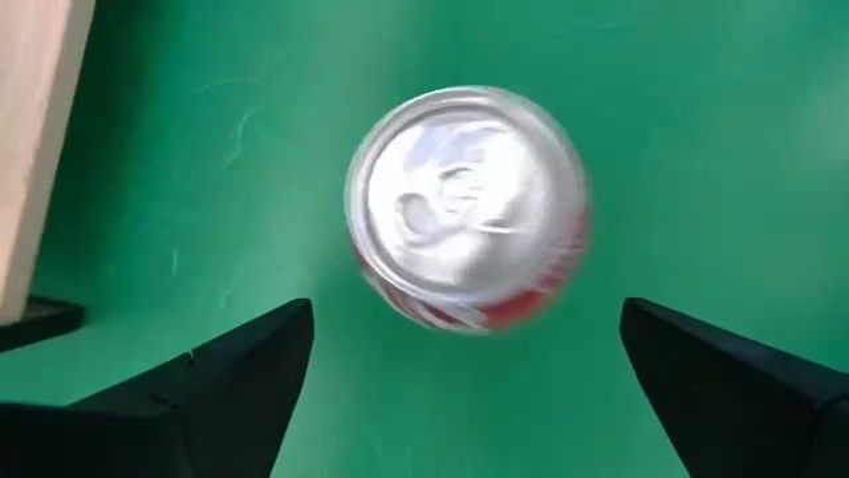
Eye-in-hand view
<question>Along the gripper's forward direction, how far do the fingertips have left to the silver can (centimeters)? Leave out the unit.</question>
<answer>2.3</answer>
